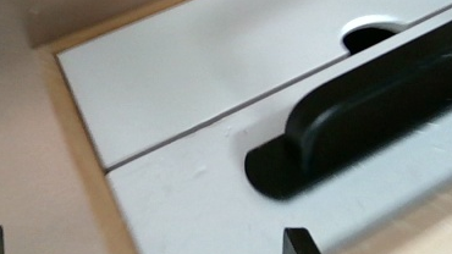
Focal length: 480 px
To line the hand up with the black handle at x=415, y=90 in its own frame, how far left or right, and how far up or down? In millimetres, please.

The gripper should go 125 mm to the right and 42 mm up.

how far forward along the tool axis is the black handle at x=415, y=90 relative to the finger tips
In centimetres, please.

The black handle at x=415, y=90 is 6 cm ahead.

